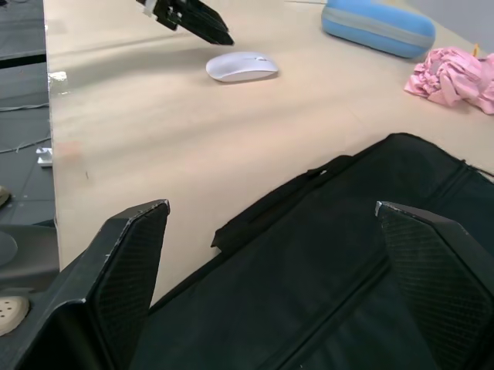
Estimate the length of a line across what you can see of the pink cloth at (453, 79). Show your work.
Real size: about 7.7 cm
Endpoints: (448, 105), (459, 50)
Apparent size = sqrt((459 - 448)^2 + (105 - 50)^2) = 56 px
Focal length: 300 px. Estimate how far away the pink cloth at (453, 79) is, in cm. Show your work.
Distance from the camera = focal length * real size / apparent size = 300 * 7.7 / 56 = 41.2 cm
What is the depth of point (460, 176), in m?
0.302
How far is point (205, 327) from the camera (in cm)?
20.3
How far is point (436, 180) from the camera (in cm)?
29.6
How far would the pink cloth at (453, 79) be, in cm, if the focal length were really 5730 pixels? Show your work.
Distance from the camera = focal length * real size / apparent size = 5730 * 7.7 / 56 = 787.9 cm
